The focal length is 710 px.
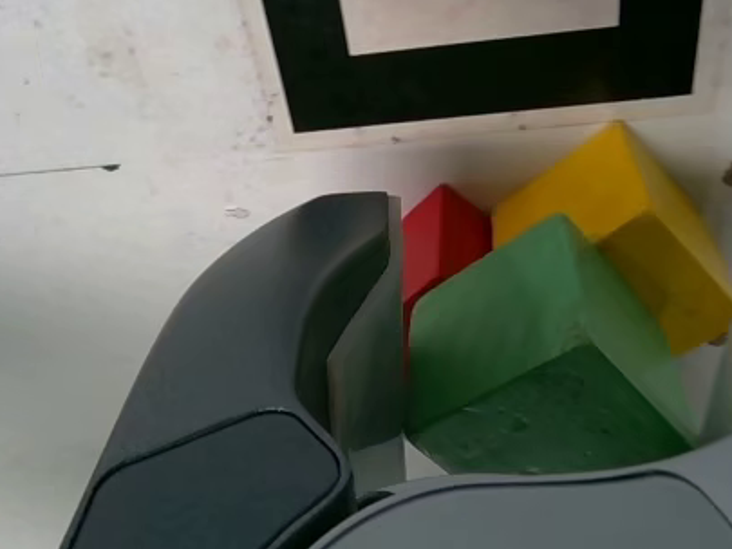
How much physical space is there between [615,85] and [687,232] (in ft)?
0.129

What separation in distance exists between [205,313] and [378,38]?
9.7cm

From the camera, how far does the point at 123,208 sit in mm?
201

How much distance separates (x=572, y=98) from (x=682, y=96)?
25 millimetres

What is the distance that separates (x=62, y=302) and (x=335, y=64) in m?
0.123

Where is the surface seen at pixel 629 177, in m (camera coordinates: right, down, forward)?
(0.055, -0.020, 0.145)

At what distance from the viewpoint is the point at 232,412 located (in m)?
0.076

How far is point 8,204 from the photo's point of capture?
20.5cm

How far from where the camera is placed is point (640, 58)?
159 mm

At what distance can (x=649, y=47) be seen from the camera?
157 mm

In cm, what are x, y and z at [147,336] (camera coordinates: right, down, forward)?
(-7.2, 2.1, 23.2)

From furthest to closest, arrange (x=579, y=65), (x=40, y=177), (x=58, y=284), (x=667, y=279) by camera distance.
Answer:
(x=58, y=284) → (x=40, y=177) → (x=579, y=65) → (x=667, y=279)

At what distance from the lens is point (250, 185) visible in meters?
0.192

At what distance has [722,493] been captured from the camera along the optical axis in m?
0.060

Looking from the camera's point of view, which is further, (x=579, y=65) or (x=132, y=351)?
(x=132, y=351)

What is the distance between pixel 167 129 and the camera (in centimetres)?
18.4

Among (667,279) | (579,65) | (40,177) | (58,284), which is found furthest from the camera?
(58,284)

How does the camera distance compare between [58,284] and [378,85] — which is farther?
[58,284]

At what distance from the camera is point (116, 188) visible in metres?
0.197

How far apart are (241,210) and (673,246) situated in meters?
0.113

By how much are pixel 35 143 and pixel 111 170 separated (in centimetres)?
2.1

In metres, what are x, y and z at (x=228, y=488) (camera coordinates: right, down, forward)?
(-0.013, 0.021, 0.068)
